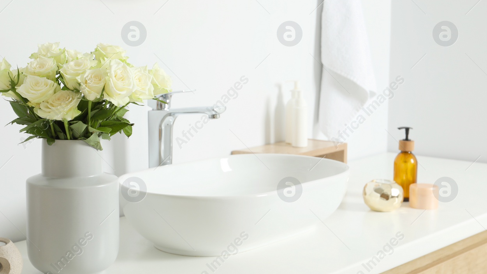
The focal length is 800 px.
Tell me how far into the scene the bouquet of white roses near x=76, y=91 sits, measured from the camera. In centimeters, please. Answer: ~126.7 centimeters
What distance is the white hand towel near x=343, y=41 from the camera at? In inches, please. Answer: ~80.4 inches
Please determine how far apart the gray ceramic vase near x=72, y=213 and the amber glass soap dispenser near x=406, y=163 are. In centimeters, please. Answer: ~81.9 centimeters
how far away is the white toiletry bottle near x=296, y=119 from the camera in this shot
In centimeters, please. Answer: ~194.0 centimeters
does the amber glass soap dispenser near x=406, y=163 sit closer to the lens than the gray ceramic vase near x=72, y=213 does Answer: no
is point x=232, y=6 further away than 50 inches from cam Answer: yes
